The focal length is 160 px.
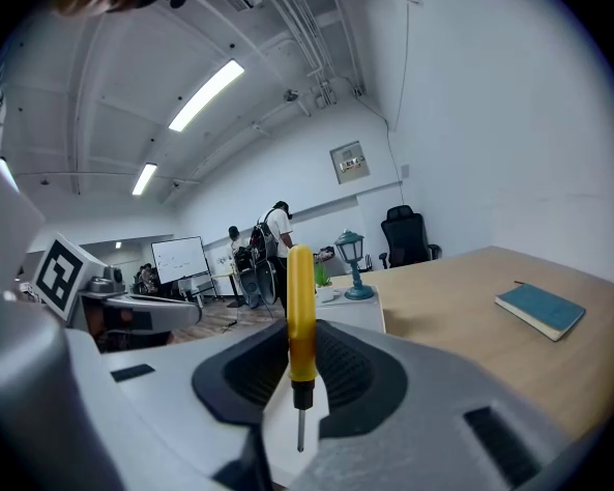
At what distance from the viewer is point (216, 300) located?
11.634 feet

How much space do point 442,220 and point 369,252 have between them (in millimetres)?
1116

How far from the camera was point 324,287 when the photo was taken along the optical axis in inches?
17.48

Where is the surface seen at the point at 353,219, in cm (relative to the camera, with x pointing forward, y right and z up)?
(226.8, 69.9, 39.4)

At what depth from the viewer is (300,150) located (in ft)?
7.651

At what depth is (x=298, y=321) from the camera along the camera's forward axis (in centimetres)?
10.1

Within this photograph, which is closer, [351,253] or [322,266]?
[351,253]

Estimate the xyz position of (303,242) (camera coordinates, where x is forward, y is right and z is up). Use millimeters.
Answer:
(2625, -52, 44)

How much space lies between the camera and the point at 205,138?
2.266 m

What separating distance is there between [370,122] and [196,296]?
5409 millimetres

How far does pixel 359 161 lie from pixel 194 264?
406.3 cm

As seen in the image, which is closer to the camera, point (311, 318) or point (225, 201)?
point (311, 318)

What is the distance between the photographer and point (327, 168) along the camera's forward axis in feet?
7.306

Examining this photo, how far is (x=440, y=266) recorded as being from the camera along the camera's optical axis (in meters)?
0.618

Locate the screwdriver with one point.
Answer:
(299, 295)

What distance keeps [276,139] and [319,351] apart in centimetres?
313.2

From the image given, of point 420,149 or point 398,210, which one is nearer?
point 420,149

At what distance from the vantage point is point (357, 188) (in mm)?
2114
